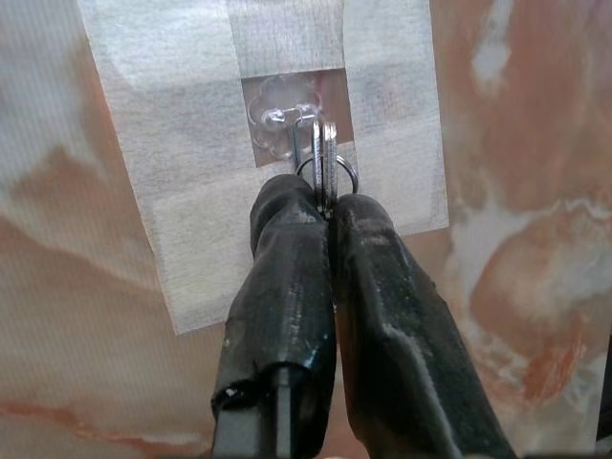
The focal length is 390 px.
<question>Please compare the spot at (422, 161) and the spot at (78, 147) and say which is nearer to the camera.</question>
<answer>the spot at (78, 147)</answer>
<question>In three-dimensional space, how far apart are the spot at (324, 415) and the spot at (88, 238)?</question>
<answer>0.076 m</answer>
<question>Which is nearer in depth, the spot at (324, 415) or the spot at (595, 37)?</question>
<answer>the spot at (324, 415)</answer>
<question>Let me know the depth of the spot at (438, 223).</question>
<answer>0.141 m</answer>
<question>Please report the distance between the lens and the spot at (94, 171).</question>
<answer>0.098 m</answer>
